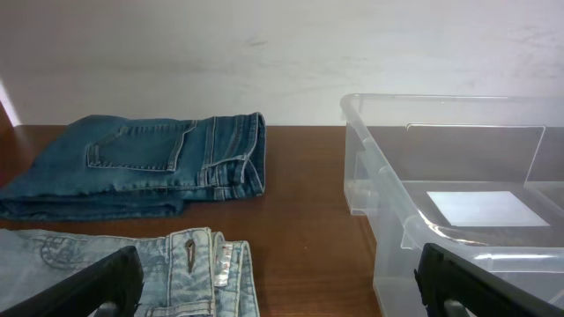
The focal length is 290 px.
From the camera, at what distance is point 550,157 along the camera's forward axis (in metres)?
0.417

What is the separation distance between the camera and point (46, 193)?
34.4 cm

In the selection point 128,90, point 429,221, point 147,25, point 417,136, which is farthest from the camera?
point 128,90

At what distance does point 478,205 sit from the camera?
387 millimetres

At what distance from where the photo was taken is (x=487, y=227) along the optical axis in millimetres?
350

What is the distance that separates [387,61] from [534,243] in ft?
1.278

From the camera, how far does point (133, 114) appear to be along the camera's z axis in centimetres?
61.7

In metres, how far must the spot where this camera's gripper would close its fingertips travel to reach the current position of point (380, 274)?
0.198

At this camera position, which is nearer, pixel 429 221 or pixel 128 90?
pixel 429 221

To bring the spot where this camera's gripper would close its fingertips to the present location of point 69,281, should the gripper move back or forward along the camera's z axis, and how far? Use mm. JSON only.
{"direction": "back", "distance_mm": 26}

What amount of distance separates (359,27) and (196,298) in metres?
0.521

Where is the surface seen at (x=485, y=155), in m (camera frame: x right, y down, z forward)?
(0.294, -0.005, 0.413)

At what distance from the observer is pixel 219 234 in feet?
0.936

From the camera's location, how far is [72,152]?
0.427 meters

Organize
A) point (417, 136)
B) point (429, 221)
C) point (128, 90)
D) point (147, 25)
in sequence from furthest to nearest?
point (128, 90) > point (147, 25) > point (417, 136) > point (429, 221)

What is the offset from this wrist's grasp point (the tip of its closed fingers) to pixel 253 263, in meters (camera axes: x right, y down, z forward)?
(-0.031, 0.078, 0.208)

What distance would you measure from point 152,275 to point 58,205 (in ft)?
0.652

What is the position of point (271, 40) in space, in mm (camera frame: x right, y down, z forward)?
(-22, -228, 548)

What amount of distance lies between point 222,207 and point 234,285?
0.484 feet

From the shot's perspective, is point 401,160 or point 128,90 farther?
point 128,90

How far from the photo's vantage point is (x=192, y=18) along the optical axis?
530mm

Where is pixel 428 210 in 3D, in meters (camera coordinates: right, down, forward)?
(0.193, 0.068, 0.378)

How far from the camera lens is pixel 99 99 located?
602 mm

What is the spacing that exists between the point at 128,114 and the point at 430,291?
0.666m

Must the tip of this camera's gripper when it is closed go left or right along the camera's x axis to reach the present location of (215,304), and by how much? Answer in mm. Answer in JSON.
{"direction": "left", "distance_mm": 56}

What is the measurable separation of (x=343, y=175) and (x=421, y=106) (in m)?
0.152

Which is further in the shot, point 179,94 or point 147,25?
point 179,94
